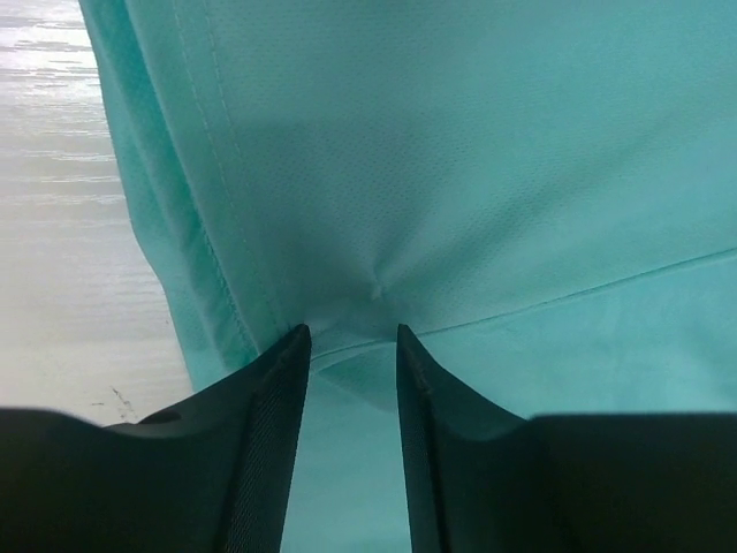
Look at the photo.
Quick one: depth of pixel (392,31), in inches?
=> 4.4 inches
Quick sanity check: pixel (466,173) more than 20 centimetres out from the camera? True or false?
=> false
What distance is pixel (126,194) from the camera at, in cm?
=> 12.0 centimetres
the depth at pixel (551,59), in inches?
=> 4.9 inches
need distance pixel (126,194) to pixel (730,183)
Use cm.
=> 19.8 centimetres
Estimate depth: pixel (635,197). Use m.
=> 0.152 metres
